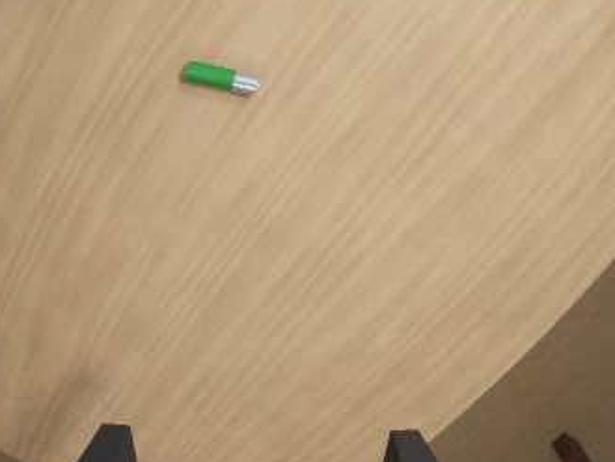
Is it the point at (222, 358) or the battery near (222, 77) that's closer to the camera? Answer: Looking at the point at (222, 358) and the battery near (222, 77), the camera sits closer to the battery near (222, 77).
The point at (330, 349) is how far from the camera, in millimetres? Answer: The point at (330, 349) lies at roughly 466 mm from the camera.
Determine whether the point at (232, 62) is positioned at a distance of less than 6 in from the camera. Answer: no
